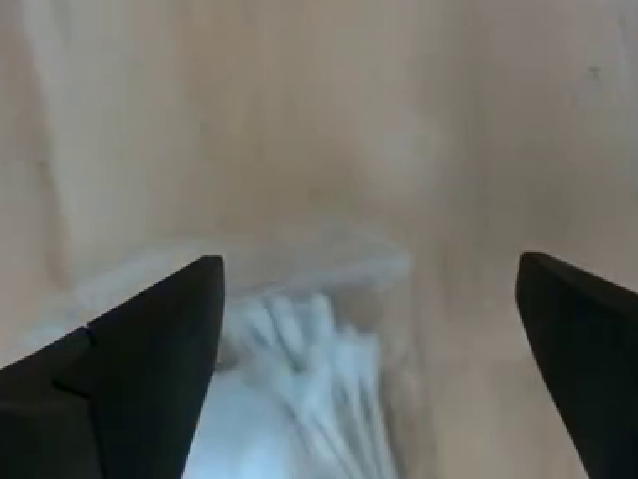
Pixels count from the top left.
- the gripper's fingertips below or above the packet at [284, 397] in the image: Above.
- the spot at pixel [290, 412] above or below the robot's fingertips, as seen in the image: Below.
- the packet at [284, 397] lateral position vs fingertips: Left by 2.1 centimeters.
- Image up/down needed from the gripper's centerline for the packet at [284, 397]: Down.
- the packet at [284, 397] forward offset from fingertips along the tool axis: 0.5 centimeters.
